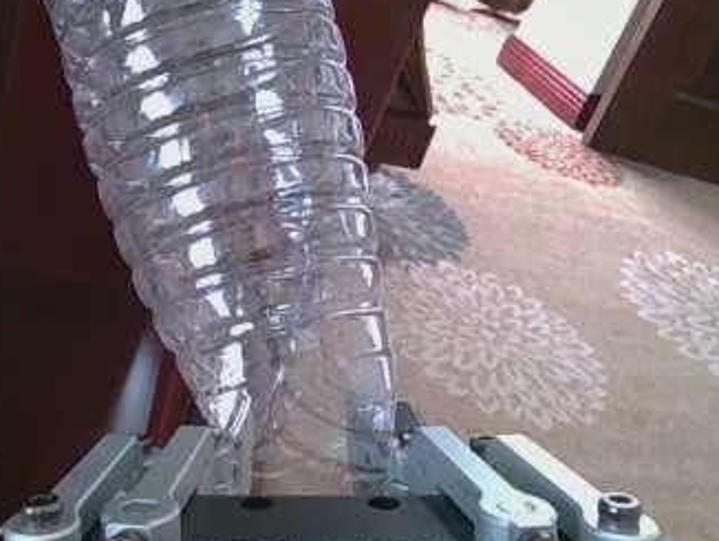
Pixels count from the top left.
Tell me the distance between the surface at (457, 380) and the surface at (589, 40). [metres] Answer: roughly 1.330 metres
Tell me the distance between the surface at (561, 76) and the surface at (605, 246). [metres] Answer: roughly 0.728 metres
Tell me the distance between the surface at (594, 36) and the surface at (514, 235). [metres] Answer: roughly 0.852 metres
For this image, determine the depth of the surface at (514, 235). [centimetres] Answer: Its depth is about 148.8 centimetres.
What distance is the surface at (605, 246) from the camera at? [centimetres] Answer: I'd say 159.0 centimetres.
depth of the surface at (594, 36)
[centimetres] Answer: Close to 210.9 centimetres.
